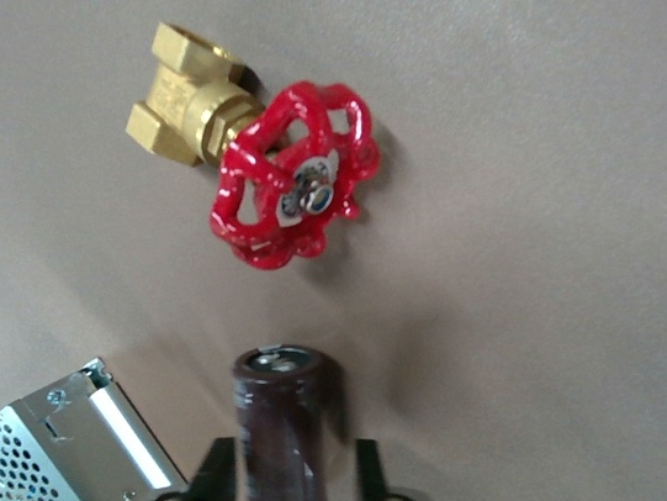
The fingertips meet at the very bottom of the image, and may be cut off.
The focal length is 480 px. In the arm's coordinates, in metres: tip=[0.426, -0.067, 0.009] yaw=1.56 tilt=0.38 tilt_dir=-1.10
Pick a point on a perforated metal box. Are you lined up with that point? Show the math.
Perforated metal box: pixel (12, 475)
Spot straight below the gripper: (293, 482)
Error right in the image: about -0.115 m
Error up in the image: about -0.011 m
Image right, in the arm's axes = (cos(yaw), sin(yaw)) = (cos(1.56), sin(1.56)) = (0.011, 1.000)
Image up, in the arm's axes = (-sin(yaw), cos(yaw)) = (-1.000, 0.011)
Move = error right * image right + error up * image up = -0.115 * (0.011, 1.000) + (-0.011) * (-1.000, 0.011) = (0.010, -0.115) m
New position = tip + move = (0.426, -0.067) + (0.010, -0.115) = (0.436, -0.182) m
Distance to move = sqrt(0.010^2 + (-0.115)^2) = 0.115 m
Lined up (within 0.02 m)? 0.115 >= 0.02, so no
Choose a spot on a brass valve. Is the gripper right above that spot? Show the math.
Brass valve: pixel (294, 172)
Spot straight below the gripper: (293, 482)
Error right in the image: about 0.015 m
Error up in the image: about 0.103 m
Image right, in the arm's axes = (cos(yaw), sin(yaw)) = (cos(1.56), sin(1.56)) = (0.011, 1.000)
Image up, in the arm's axes = (-sin(yaw), cos(yaw)) = (-1.000, 0.011)
Move = error right * image right + error up * image up = 0.015 * (0.011, 1.000) + 0.103 * (-1.000, 0.011) = (-0.103, 0.016) m
New position = tip + move = (0.426, -0.067) + (-0.103, 0.016) = (0.323, -0.051) m
Distance to move = sqrt((-0.103)^2 + 0.016^2) = 0.104 m
Lined up (within 0.02 m)? 0.104 >= 0.02, so no
